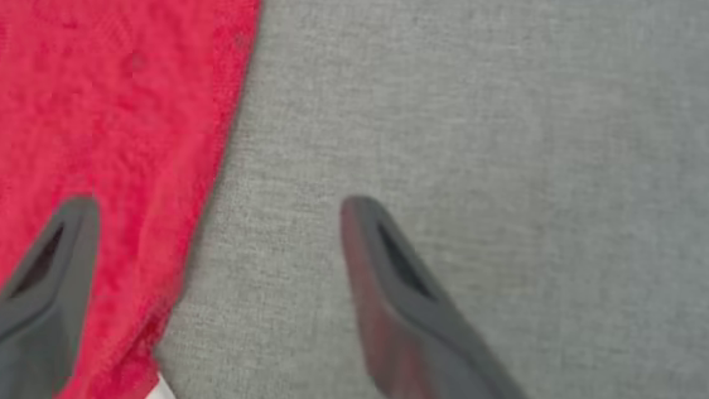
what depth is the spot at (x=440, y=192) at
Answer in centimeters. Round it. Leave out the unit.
22

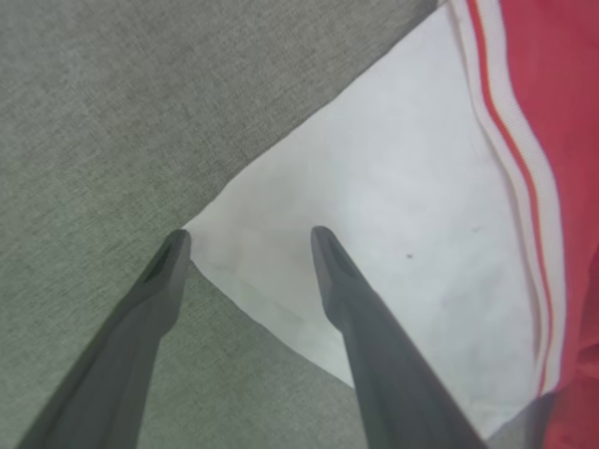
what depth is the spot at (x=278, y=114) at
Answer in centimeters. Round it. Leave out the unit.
11

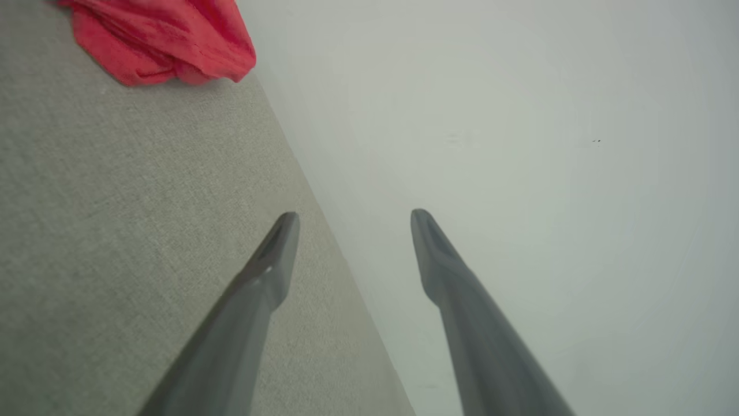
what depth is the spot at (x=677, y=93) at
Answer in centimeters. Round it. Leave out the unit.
49

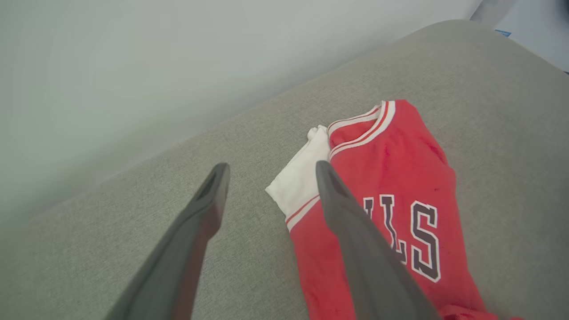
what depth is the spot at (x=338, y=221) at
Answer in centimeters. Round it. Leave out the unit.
8

